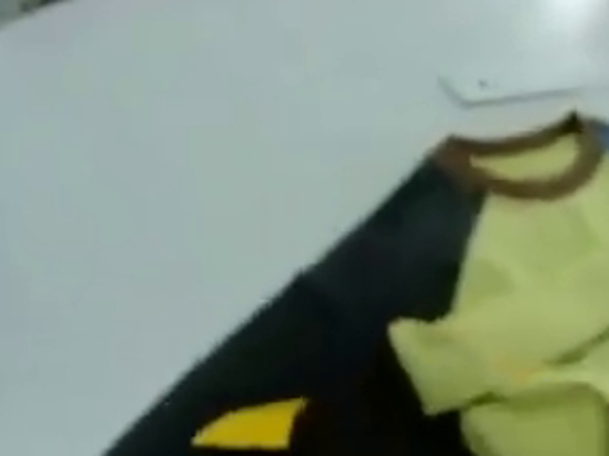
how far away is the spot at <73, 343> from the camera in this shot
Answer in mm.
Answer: 244 millimetres
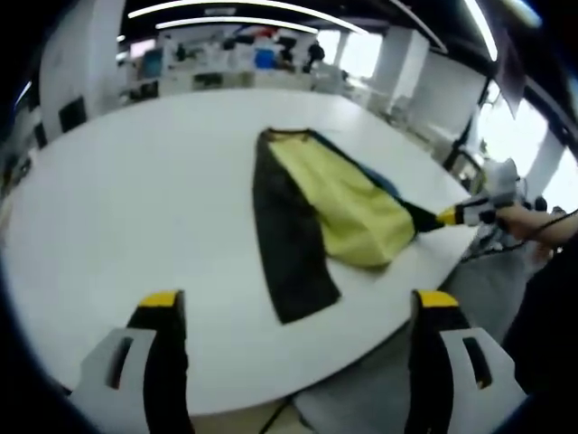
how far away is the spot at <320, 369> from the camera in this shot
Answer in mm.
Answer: 165 millimetres
